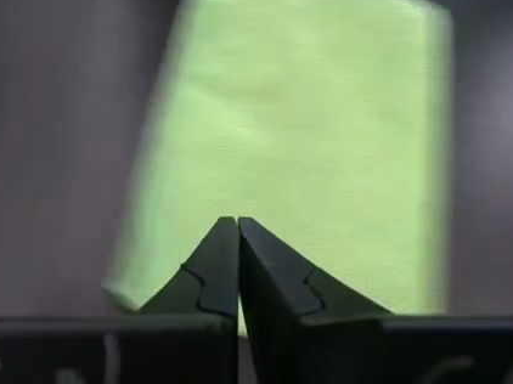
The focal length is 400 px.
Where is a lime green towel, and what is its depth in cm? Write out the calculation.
Pixel: (297, 134)
Opposite edges: (145, 134), (445, 141)
Size in pixels = sqrt((445 - 145)**2 + (141 - 134)**2) = 300 px
True size ~ 17.2 cm
Distance from the camera = focal length * true size / size in pixels = 400 * 17.2 / 300 = 22.9 cm
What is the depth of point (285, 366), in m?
0.064
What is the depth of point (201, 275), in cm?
7.1
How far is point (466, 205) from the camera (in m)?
0.217
